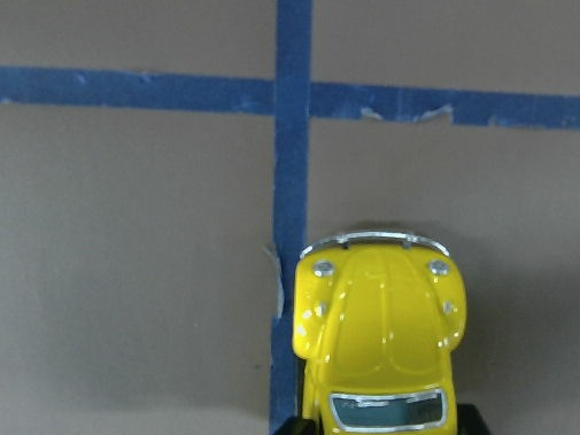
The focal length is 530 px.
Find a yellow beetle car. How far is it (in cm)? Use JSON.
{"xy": [380, 295], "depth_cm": 13.5}
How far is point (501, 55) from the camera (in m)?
0.153
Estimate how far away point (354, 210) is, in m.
0.157
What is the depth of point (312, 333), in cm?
13.6
